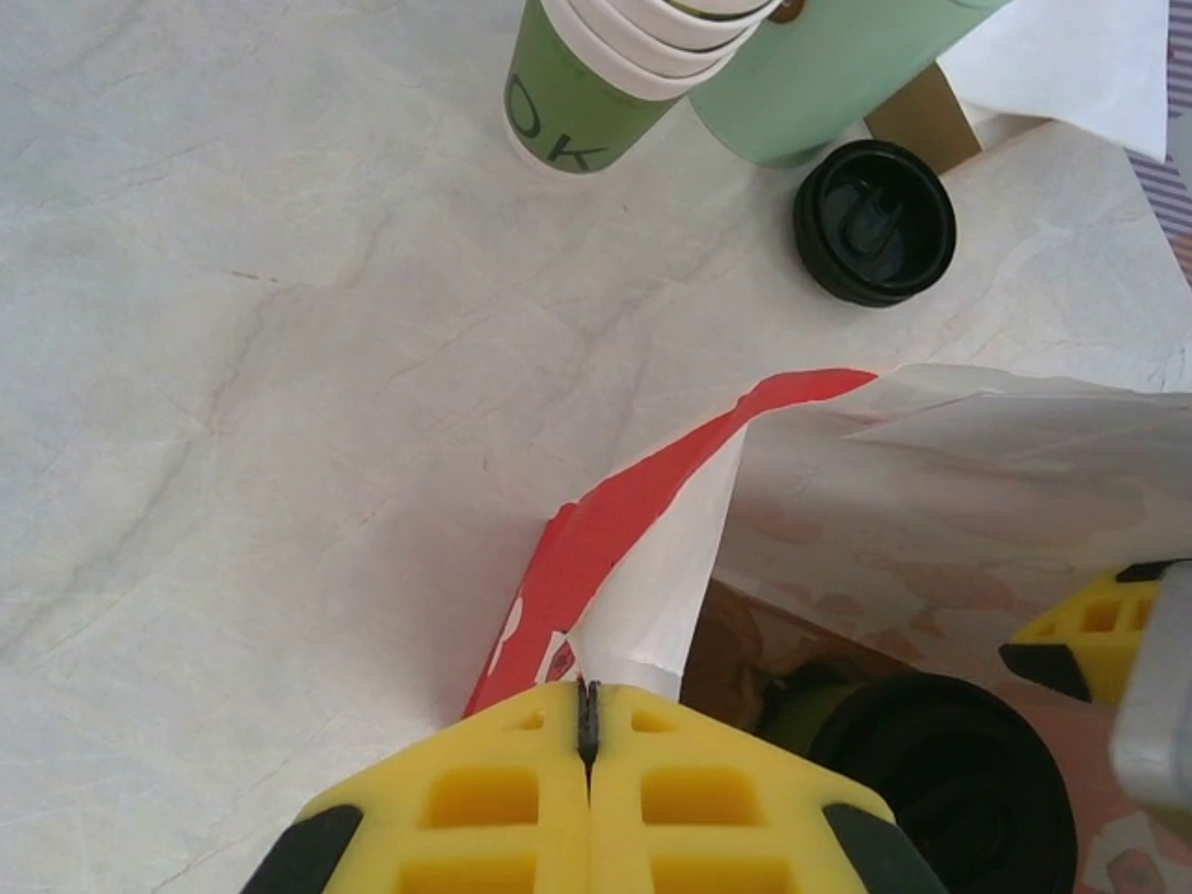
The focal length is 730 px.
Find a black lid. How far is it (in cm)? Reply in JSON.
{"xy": [876, 218], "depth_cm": 41.0}
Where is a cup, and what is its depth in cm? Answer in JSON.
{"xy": [582, 103], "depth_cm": 29.5}
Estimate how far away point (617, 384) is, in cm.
36.4
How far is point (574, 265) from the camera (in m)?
0.364
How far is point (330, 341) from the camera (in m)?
0.318
